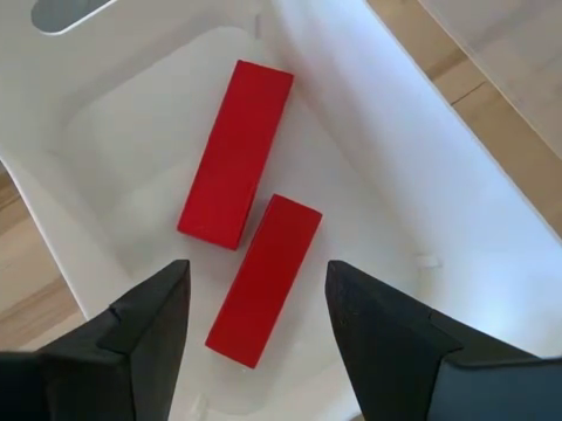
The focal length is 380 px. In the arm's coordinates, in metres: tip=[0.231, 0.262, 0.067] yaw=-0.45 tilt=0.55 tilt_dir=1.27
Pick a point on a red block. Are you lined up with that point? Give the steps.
Red block: pixel (244, 130)
Going straight down, the gripper lands at: (266, 282)
Gap right in the picture ≈ -0.008 m
Gap up in the picture ≈ 0.073 m
Picture right, in the arm's axes = (cos(yaw), sin(yaw)) = (cos(-0.45), sin(-0.45)) = (0.900, -0.435)
Picture up, in the arm's axes = (-sin(yaw), cos(yaw)) = (0.435, 0.900)
Move = gap right × picture right + gap up × picture up = -0.008 × (0.900, -0.435) + 0.073 × (0.435, 0.900) = (0.025, 0.069) m
New position = tip + move = (0.231, 0.262) + (0.025, 0.069) = (0.256, 0.331) m
Length of the move = √(0.025² + 0.069²) = 0.073 m
Lined up (within 0.02 m)? 0.073 ≥ 0.02, so no
